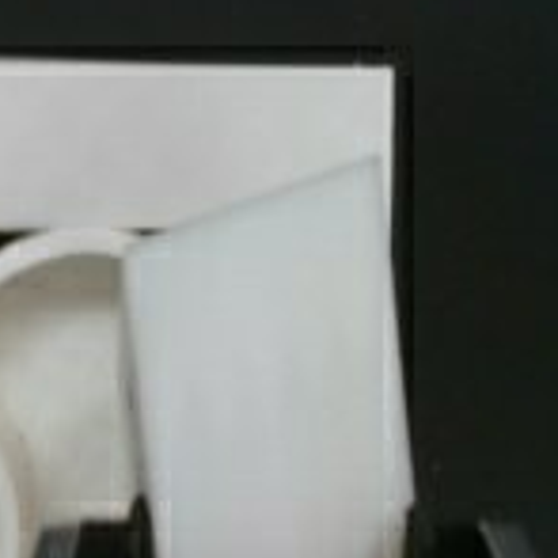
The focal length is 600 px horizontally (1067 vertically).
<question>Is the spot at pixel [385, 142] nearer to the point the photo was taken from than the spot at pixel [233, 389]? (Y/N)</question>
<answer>N.</answer>
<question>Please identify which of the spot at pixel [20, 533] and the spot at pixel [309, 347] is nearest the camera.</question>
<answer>The spot at pixel [309, 347].</answer>
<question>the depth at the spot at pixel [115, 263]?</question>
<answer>148 mm.</answer>
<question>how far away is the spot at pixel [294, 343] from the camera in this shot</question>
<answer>98 mm.</answer>
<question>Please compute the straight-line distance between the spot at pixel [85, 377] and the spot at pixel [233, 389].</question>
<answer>74 mm.</answer>
